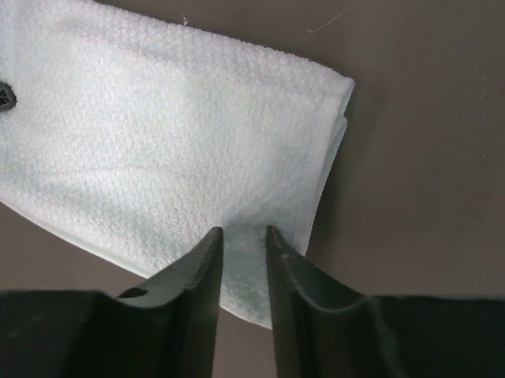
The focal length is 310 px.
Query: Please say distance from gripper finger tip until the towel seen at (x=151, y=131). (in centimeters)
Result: 7.1
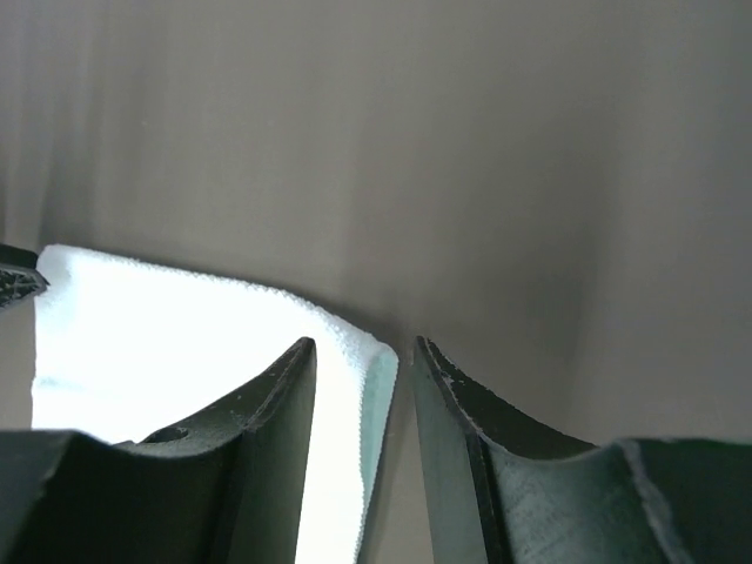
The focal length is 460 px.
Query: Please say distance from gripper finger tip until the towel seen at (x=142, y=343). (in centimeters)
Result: 15.9
